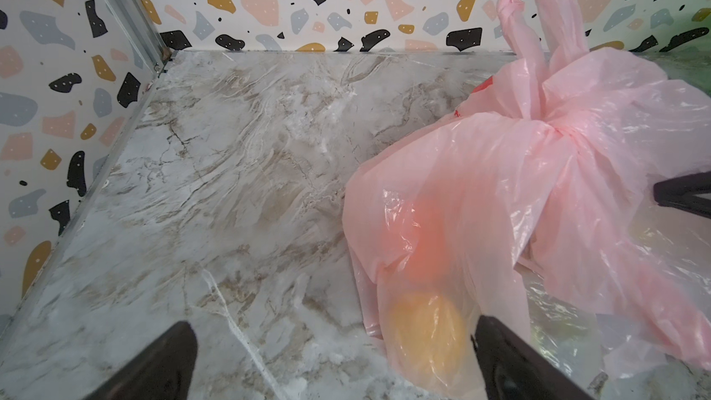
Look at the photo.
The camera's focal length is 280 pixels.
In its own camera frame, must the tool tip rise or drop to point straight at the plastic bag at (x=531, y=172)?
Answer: up
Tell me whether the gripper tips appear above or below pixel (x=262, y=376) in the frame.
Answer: above
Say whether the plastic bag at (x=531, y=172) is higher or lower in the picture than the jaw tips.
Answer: higher
